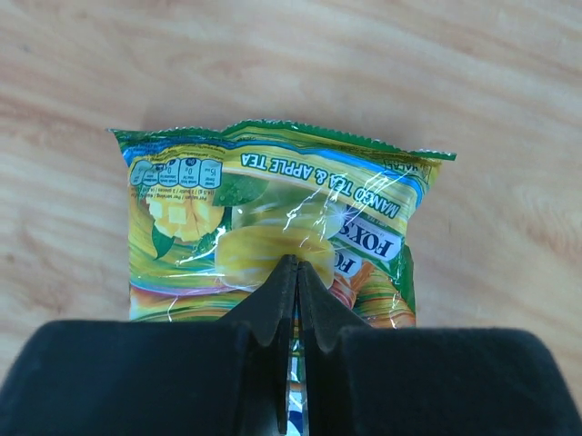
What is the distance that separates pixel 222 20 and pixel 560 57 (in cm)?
15.4

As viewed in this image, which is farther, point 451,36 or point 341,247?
point 451,36

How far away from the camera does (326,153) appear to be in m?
0.134

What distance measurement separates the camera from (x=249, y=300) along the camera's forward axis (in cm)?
9.6

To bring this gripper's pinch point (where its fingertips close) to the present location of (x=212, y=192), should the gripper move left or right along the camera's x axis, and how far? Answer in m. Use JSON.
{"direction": "left", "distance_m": 0.031}

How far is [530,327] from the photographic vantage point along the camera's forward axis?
0.175 meters

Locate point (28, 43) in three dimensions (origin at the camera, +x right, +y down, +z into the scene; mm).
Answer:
(-121, -80, 158)

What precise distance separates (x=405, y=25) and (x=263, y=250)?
119mm

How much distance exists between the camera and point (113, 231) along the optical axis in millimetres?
168

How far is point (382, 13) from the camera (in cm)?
15.7

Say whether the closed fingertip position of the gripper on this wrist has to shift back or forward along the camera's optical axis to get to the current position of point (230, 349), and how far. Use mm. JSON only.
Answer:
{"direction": "back", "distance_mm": 114}

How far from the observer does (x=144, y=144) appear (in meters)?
0.138

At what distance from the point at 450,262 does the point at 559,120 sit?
0.272 feet

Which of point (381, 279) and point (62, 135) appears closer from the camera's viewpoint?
point (381, 279)

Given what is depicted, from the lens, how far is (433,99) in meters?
0.162

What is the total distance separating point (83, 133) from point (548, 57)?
0.711ft

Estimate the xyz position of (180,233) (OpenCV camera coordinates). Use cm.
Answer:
(-4.5, 0.5, 13.7)

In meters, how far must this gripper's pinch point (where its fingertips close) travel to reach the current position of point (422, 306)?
0.071

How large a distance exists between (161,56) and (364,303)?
140mm

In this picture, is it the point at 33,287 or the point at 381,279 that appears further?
the point at 33,287

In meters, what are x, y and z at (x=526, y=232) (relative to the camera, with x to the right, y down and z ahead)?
(0.111, 0.006, 0.169)

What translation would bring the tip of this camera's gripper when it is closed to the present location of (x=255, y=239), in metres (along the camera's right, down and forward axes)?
(-0.015, -0.012, -0.013)

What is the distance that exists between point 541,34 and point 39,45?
22.7 centimetres

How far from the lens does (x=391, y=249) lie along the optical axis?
0.138 m

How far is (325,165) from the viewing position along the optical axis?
0.439 feet
